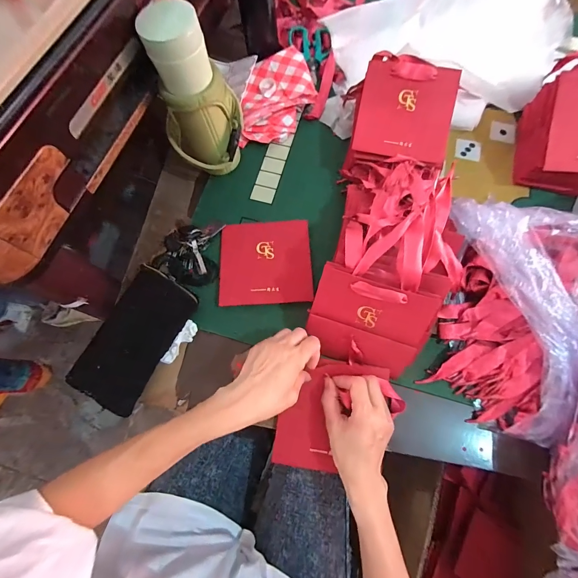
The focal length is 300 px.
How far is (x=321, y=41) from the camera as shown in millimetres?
605

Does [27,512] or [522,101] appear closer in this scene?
[27,512]

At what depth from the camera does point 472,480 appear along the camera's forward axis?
2.269ft

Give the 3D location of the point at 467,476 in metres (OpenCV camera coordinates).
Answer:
(0.410, 0.431, 0.697)

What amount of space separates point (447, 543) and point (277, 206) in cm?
80.4

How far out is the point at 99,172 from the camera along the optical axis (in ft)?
1.19

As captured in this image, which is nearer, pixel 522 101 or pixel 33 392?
pixel 522 101

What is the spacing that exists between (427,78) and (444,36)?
0.17m

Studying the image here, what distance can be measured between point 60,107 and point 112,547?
54.3cm

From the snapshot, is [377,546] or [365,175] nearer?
[377,546]

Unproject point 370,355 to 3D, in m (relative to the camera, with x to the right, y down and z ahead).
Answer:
(0.108, 0.088, 0.401)

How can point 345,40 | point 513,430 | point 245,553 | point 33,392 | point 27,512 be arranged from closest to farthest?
point 27,512 < point 513,430 < point 245,553 < point 345,40 < point 33,392

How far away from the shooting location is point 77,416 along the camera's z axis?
876 mm

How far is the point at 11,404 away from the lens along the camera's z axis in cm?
81.4

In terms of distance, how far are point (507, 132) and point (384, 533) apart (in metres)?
0.66

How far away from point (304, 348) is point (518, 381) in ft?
0.91

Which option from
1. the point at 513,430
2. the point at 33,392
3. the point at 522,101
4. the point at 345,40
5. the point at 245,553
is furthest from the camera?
the point at 33,392

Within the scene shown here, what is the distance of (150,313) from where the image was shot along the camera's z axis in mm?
431

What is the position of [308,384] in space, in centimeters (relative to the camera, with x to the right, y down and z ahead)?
(2.6, 12.9, 41.1)

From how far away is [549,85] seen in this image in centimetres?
46.7

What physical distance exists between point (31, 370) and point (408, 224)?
3.347ft

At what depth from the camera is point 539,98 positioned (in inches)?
19.15

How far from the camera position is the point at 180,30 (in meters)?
0.34
